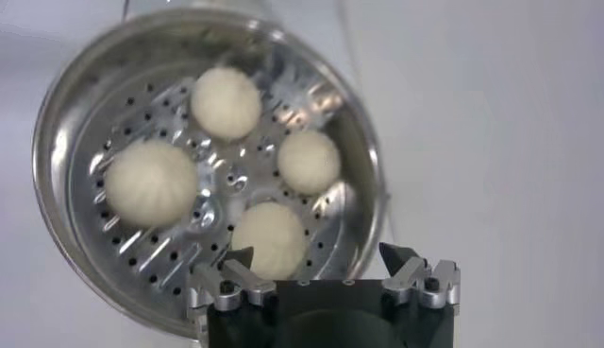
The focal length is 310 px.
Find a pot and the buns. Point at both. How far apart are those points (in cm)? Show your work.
Pot: pixel (59, 133), depth ~ 23.3 cm
Buns: pixel (269, 239), depth ~ 26.7 cm
Offset across the image ~ 17.8 cm
Depth offset = 26.7 - 23.3 = 3.4 cm
Distance = sqrt(offset across the image**2 + depth offset**2) = sqrt(17.8**2 + 3.4**2) = 18.1 cm
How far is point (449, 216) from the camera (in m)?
0.475
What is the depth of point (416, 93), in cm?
55.1
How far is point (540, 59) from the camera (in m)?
0.384
